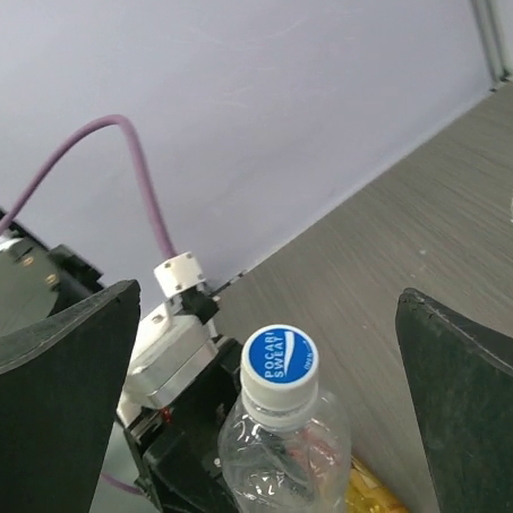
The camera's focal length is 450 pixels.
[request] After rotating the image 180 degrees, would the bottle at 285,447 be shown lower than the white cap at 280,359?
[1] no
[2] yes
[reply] 1
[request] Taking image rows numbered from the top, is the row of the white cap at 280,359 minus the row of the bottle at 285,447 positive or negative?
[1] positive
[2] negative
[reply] 2
